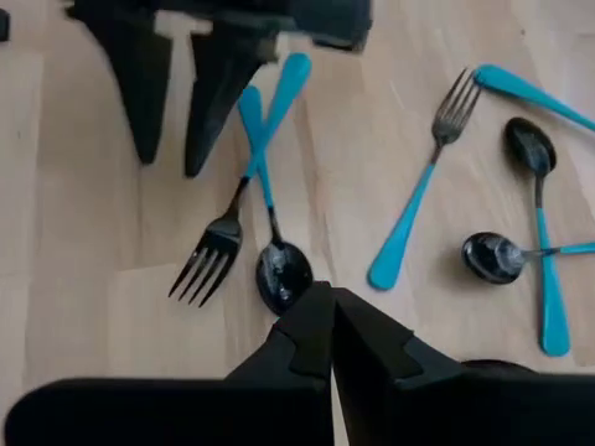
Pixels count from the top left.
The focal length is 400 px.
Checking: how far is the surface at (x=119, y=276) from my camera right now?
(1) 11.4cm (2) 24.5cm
(2)
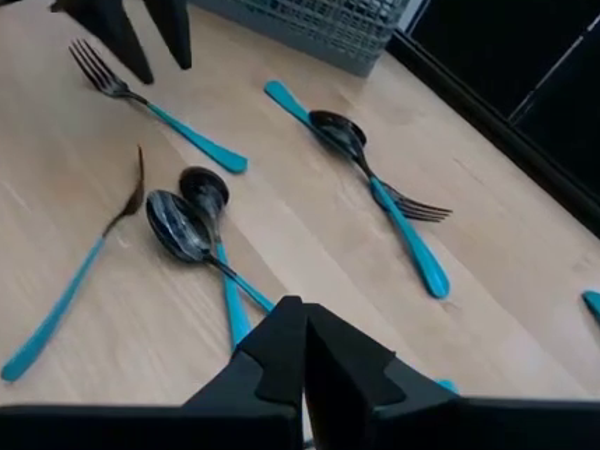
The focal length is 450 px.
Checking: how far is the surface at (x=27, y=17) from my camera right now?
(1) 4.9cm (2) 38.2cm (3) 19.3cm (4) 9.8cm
(2)
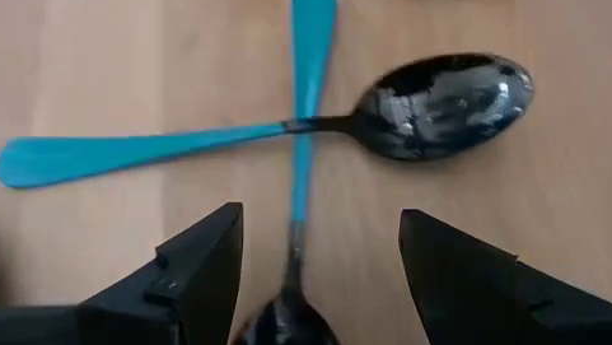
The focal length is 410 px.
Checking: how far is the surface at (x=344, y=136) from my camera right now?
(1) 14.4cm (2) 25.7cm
(1)
